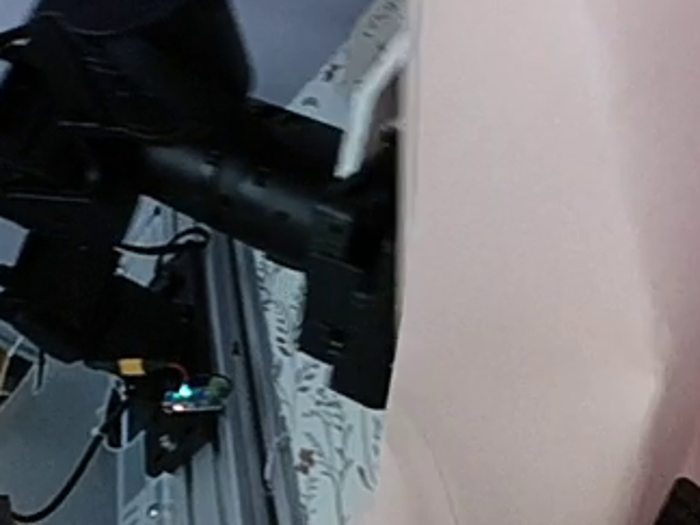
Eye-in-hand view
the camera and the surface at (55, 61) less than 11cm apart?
No.
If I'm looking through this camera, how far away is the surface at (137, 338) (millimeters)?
I'd estimate 482mm.
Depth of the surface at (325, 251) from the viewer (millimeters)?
I'd say 229mm.
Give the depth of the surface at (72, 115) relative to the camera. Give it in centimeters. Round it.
The camera is 26cm from the surface at (72, 115).
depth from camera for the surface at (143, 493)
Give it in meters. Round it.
I'd estimate 0.48m.
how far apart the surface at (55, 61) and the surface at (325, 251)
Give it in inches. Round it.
It's about 5in.
